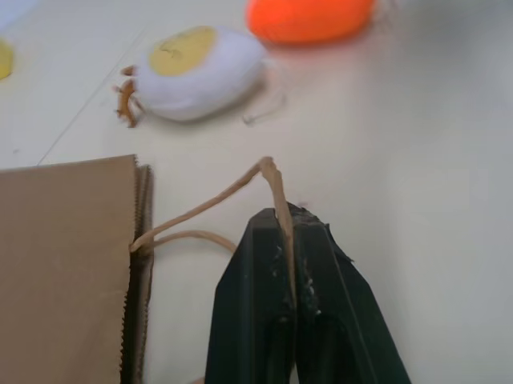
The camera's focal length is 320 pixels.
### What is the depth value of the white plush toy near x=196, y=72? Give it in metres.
0.194 m

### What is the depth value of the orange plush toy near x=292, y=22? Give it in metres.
0.218 m

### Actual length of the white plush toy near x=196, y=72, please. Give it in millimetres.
110 mm

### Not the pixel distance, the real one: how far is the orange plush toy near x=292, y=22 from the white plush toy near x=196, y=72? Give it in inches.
3.1 in

